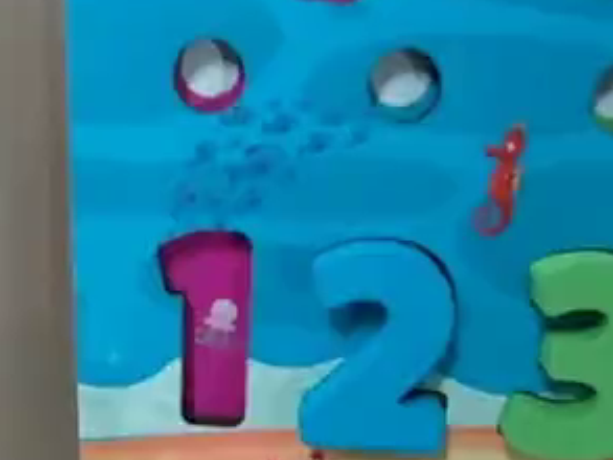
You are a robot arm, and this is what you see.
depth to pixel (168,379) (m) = 0.15
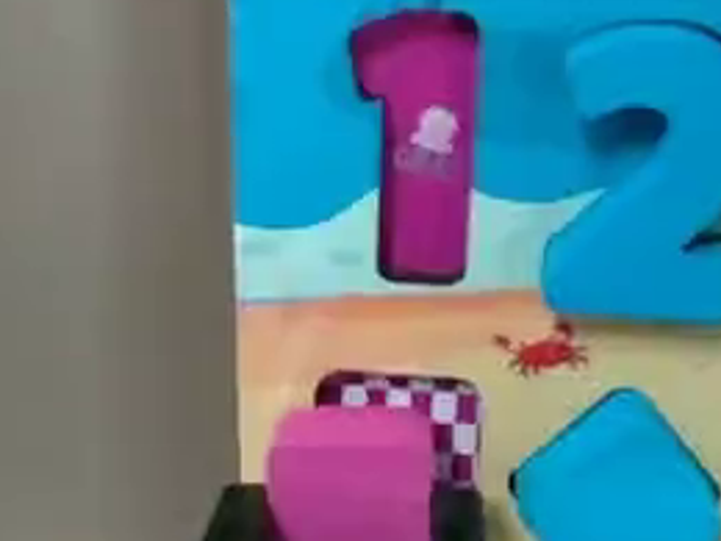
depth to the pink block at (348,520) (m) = 0.15
